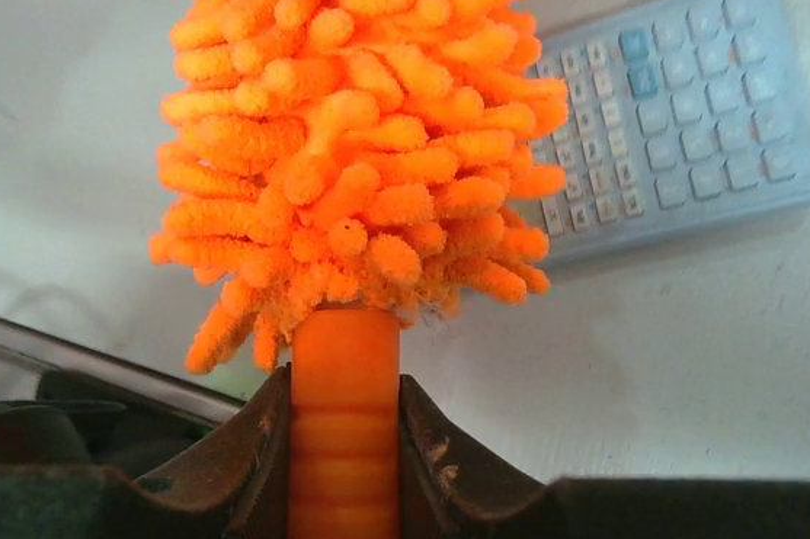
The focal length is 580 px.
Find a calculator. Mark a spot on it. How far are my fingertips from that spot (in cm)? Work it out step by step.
Where the fingertips would meet: pixel (348, 384), depth ≈ 14.9 cm
Calculator: pixel (687, 135), depth ≈ 18.9 cm
Forward = object depth − fingertip depth = 18.9 − 14.9 = 4.0 cm
Right of the fingertips ≈ 11.2 cm
Down from the fingertips ≈ -7.7 cm
Straight-line distance = √(forward² + right² + down²) = √(4.0² + 11.2² + (-7.7)²) = 14.2 cm
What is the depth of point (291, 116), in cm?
11.6
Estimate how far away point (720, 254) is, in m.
0.201
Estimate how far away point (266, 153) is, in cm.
11.4
